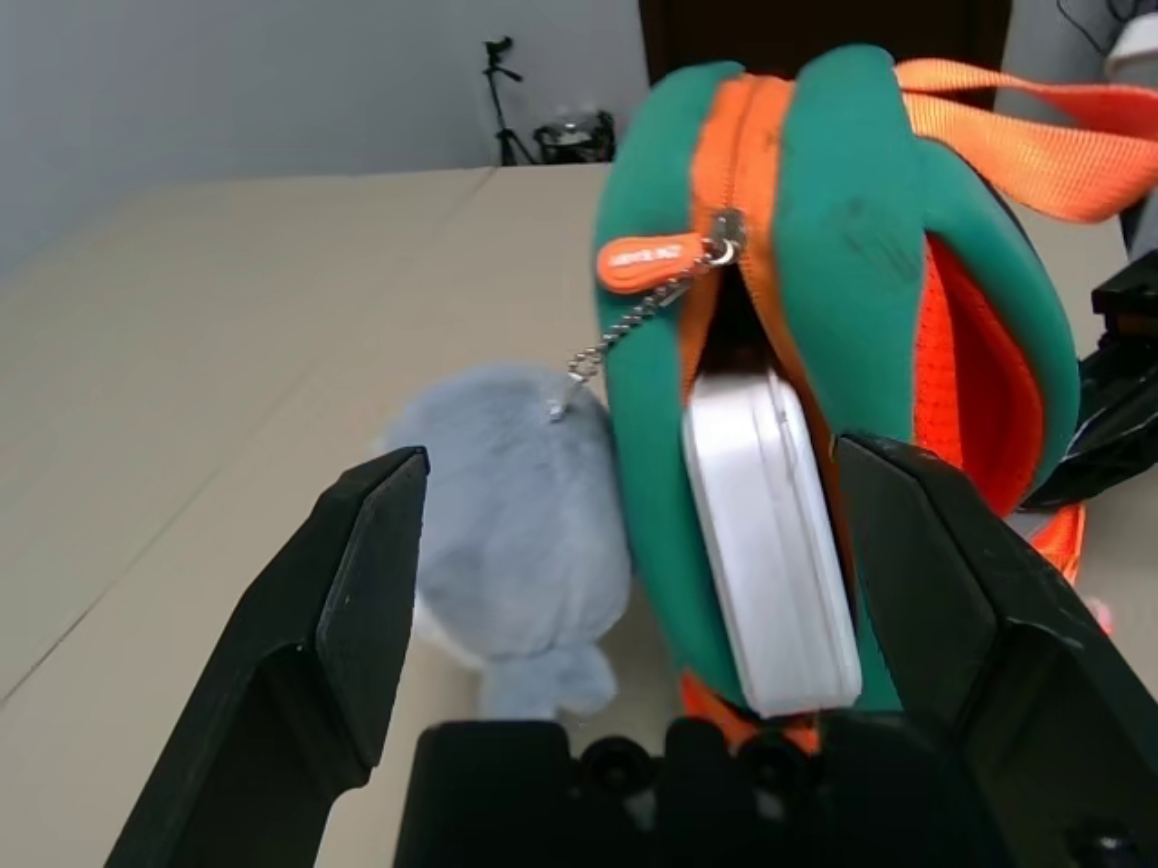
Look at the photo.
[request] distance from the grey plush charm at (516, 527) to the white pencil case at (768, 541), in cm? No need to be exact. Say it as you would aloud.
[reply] Six centimetres
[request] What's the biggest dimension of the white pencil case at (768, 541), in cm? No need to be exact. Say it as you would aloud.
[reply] Nine centimetres
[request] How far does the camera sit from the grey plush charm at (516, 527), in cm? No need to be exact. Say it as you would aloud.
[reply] Nineteen centimetres
